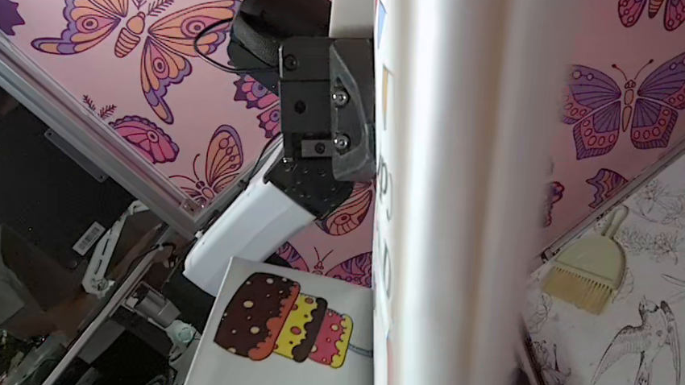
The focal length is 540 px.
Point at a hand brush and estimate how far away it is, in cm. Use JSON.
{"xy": [585, 272], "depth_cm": 76.6}
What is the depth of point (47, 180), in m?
0.861
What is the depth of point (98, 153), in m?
0.781
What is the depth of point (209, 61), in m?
0.768
